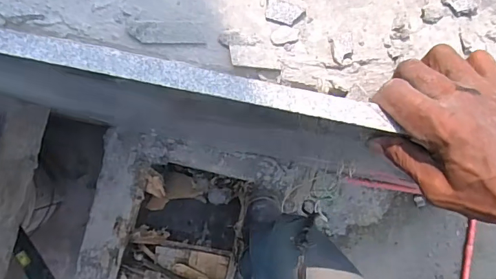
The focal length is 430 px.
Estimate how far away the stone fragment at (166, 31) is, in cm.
35.3
